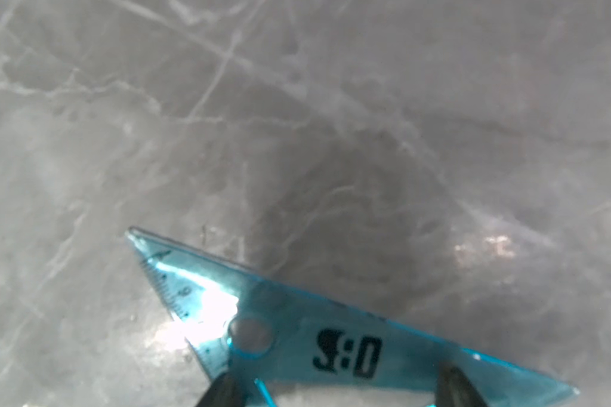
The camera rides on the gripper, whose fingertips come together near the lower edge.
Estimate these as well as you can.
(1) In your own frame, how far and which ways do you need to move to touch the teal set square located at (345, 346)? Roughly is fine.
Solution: 0.00 metres right / 0.01 metres up / 0.00 metres forward
